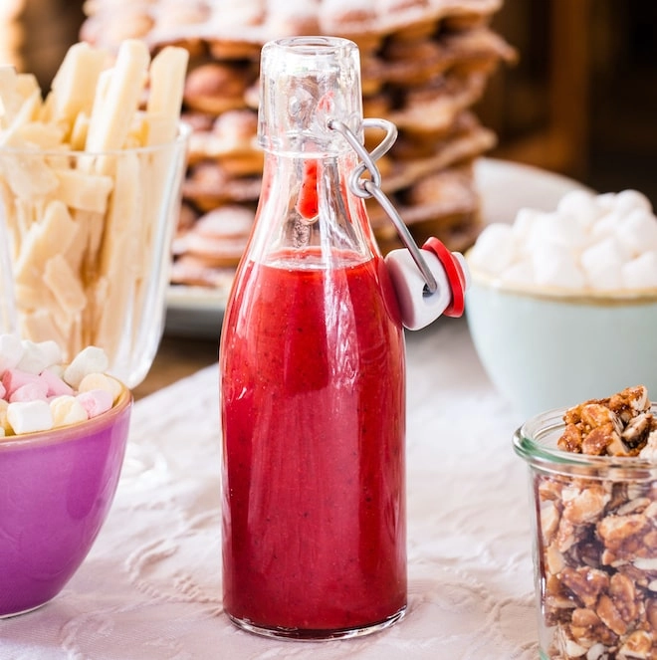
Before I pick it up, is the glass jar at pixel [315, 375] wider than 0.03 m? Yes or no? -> yes
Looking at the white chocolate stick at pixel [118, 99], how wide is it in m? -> about 0.017 m
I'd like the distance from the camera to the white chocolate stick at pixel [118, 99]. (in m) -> about 0.730 m
